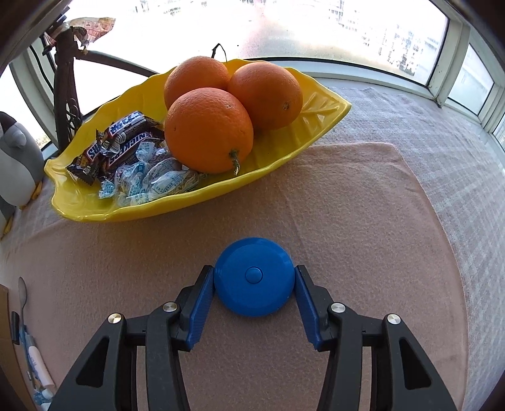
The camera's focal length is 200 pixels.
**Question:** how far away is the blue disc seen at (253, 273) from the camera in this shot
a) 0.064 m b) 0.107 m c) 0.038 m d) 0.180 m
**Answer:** b

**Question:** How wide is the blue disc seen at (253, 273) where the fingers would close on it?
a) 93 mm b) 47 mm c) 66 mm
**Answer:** b

